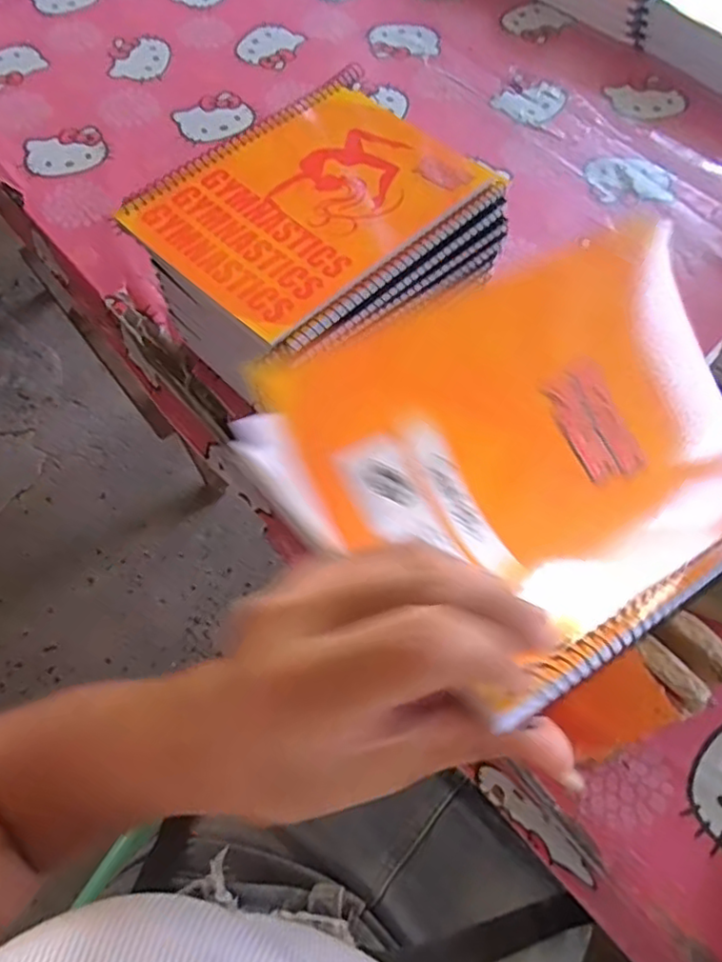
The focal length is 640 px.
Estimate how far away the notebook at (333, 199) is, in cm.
40.6
